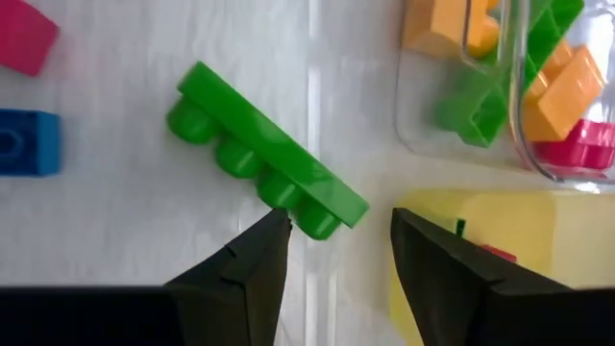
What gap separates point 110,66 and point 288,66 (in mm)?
104

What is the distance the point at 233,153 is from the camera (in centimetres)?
17.2

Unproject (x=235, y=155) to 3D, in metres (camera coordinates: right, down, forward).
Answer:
(-0.040, -0.010, 0.172)

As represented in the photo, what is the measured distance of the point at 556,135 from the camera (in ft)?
0.759

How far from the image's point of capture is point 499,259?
0.069 m

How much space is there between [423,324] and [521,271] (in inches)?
1.24

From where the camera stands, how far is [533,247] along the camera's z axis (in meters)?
0.284

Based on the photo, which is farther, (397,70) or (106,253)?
(397,70)

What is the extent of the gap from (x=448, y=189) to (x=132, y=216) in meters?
0.228

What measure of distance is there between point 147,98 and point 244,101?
2.47 inches

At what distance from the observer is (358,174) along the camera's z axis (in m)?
0.226

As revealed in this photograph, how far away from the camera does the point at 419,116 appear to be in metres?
0.237

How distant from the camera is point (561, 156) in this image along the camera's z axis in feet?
0.820

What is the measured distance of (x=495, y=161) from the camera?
26.3 centimetres

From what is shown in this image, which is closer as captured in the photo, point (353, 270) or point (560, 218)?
point (353, 270)

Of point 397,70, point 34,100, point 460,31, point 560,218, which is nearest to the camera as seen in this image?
point 34,100

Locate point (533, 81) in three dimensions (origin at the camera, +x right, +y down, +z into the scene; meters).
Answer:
(0.164, -0.067, 0.223)

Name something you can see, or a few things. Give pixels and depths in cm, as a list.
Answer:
- long green studded bar (264,153): 17.2 cm
